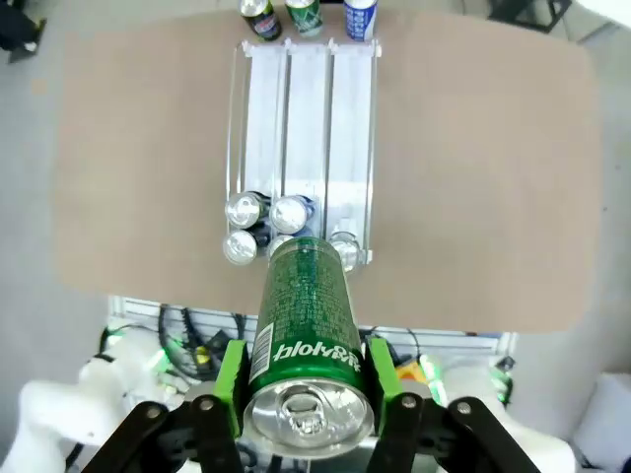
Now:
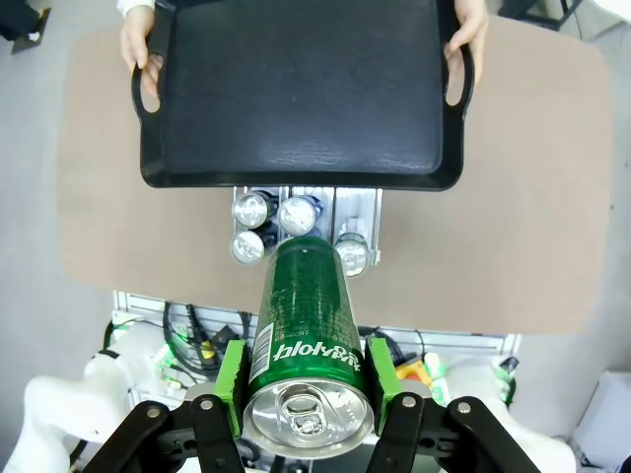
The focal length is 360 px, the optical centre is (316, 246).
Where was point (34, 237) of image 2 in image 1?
[29, 247]
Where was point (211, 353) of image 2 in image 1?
[206, 357]
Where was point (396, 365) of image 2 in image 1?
[395, 365]
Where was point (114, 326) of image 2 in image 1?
[110, 332]
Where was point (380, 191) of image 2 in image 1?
[370, 191]
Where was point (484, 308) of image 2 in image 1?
[477, 307]
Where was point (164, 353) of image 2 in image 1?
[159, 358]
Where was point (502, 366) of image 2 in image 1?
[498, 366]
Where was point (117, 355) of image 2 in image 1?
[113, 359]
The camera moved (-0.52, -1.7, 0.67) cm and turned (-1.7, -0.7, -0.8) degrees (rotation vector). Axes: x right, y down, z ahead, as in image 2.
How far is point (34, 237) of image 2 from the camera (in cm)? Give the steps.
Match in image 1: (29, 247)
Lens distortion: too large to triangulate
Depth by eye ≈ 177.1 cm
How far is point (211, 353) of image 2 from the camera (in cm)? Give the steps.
Match in image 1: (206, 357)
Lens distortion: too large to triangulate
Depth by eye ≈ 83.3 cm
